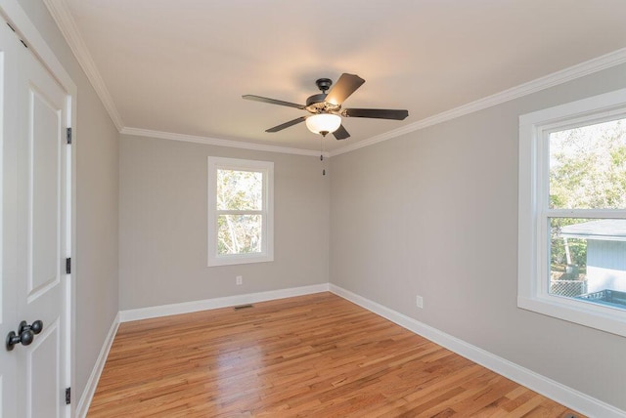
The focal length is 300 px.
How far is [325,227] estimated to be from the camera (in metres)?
5.16

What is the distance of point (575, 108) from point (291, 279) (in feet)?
13.1

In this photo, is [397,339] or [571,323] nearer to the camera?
[571,323]

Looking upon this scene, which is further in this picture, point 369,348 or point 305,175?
point 305,175

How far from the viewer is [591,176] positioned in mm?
2205

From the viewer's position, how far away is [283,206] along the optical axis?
4812mm

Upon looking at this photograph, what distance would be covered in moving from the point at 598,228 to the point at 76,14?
3601 millimetres

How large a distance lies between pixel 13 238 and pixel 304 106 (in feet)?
5.77

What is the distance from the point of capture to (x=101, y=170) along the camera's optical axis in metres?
2.60

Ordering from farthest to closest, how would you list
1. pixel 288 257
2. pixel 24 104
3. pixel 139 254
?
1. pixel 288 257
2. pixel 139 254
3. pixel 24 104

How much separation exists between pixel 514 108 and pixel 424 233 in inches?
58.7

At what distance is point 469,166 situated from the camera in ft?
9.55

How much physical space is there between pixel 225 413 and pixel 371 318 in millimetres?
2278

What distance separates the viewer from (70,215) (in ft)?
5.71

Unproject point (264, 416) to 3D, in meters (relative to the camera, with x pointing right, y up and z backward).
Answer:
(-0.33, -1.44, -2.05)

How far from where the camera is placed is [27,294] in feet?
4.20

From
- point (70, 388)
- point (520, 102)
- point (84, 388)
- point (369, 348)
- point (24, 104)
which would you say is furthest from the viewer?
point (369, 348)

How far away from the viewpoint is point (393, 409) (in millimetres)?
2135

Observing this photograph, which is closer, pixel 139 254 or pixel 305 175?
pixel 139 254

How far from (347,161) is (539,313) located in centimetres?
309

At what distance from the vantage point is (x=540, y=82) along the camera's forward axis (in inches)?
92.0

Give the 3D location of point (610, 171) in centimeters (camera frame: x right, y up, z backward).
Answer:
(212, 27, -211)

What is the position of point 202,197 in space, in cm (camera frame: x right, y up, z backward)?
(-156, 16, -422)
